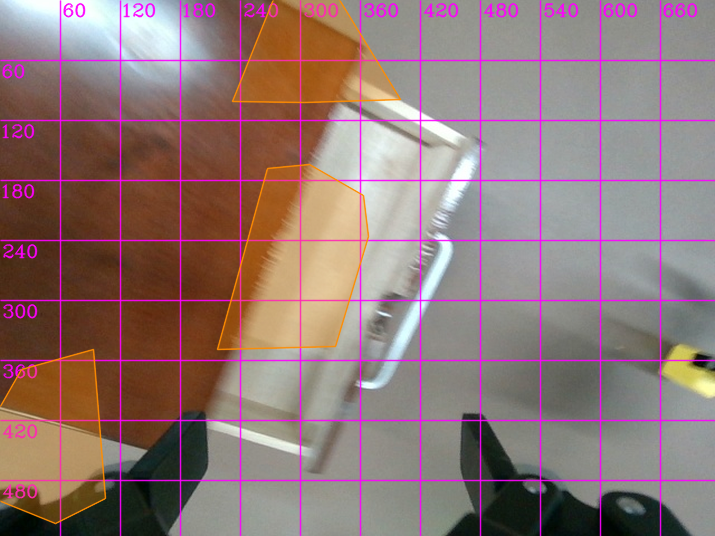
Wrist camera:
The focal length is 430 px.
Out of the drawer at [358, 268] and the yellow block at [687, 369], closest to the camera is the drawer.
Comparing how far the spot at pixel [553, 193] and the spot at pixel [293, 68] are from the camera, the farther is the spot at pixel [553, 193].
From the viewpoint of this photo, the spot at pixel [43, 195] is 28.7 cm away.
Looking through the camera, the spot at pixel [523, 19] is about 50.5 cm away.
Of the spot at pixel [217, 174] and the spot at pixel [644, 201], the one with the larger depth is the spot at pixel [644, 201].
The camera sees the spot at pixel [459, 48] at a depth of 50.3 cm.
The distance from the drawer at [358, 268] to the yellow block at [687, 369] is 51.8 cm.
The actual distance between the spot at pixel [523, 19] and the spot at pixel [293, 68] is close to 36.0 cm.
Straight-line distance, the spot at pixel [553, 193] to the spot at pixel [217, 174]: 43.9 cm.
